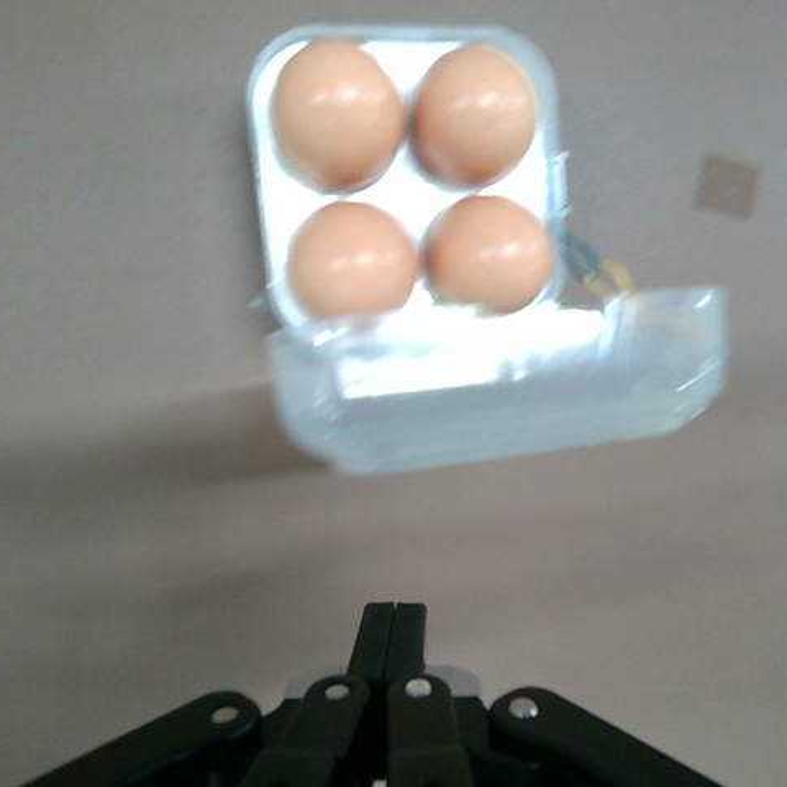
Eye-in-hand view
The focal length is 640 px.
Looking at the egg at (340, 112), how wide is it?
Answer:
I'd estimate 4.0 cm.
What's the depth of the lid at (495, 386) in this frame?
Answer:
19.7 cm, roughly.
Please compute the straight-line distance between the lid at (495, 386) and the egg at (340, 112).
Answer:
The distance is about 9.4 cm.
